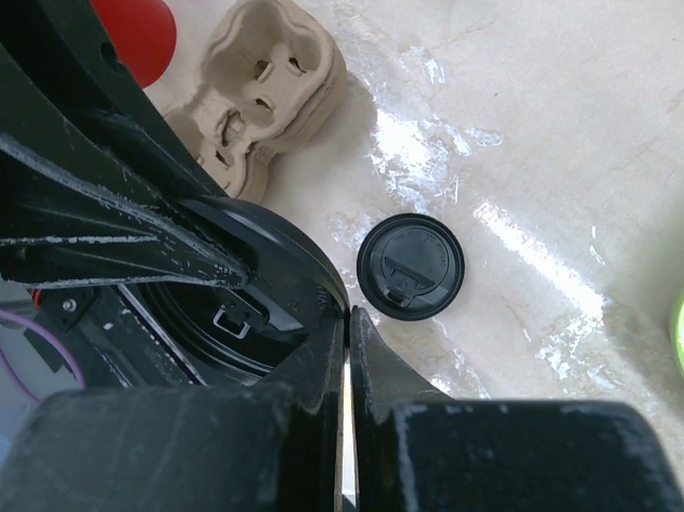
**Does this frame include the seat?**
No.

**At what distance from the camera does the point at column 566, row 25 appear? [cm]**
34.5 cm.

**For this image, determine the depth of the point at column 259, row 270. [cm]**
15.8 cm.

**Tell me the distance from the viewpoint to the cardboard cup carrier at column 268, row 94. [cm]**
38.0 cm.

